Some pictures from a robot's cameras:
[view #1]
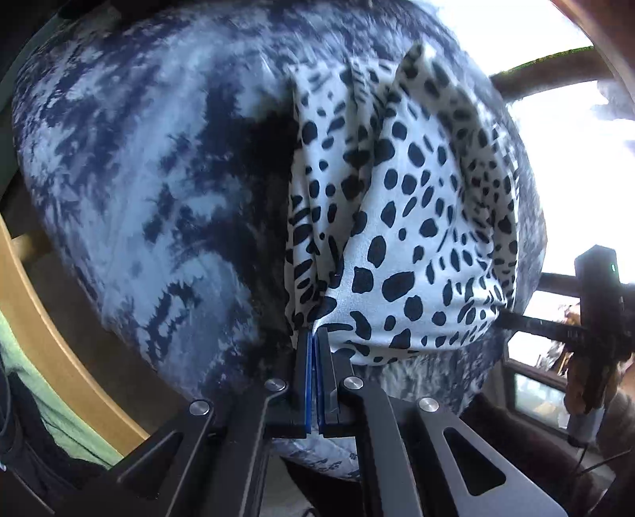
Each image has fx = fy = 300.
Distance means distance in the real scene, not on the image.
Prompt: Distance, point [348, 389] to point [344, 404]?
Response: Roughly 0.005 m.

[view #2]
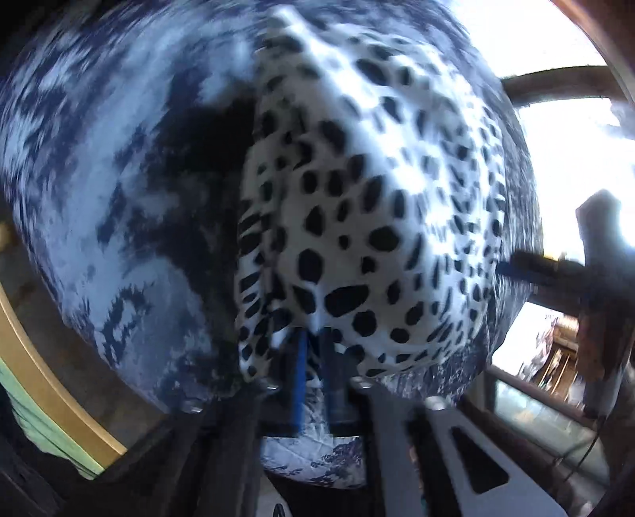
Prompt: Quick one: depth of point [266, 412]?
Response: 0.065 m or so.

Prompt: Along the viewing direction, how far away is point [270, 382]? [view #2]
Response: Somewhere near 0.078 m.

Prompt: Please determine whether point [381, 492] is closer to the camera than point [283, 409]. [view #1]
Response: Yes.

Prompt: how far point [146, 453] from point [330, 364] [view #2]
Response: 0.064 m

